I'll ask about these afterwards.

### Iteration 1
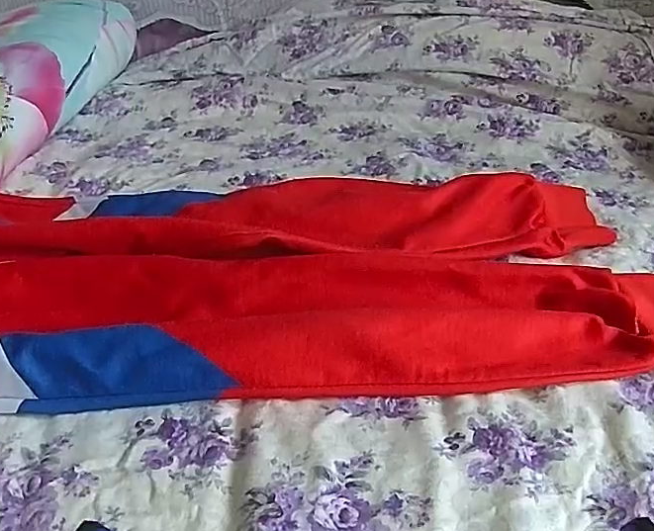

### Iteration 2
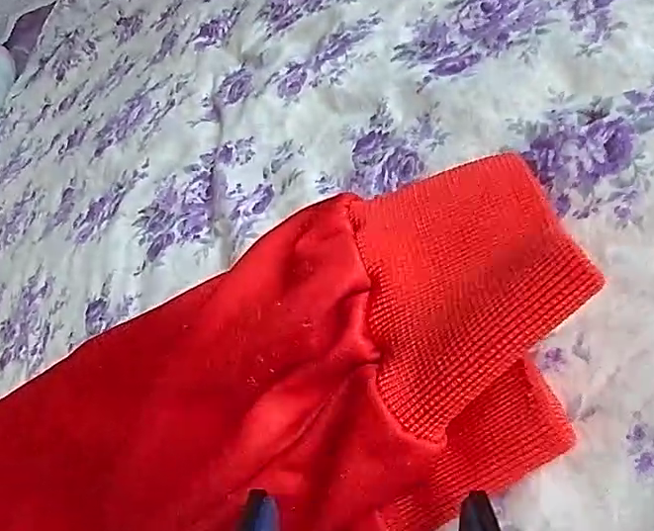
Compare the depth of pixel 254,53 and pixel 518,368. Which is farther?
pixel 254,53

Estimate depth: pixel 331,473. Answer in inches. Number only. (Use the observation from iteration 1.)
10.5

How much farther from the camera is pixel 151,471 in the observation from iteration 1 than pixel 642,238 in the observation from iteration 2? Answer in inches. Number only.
5.2

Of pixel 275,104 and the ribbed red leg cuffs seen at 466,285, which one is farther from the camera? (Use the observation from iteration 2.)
pixel 275,104

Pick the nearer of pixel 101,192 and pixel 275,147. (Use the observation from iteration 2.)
pixel 275,147

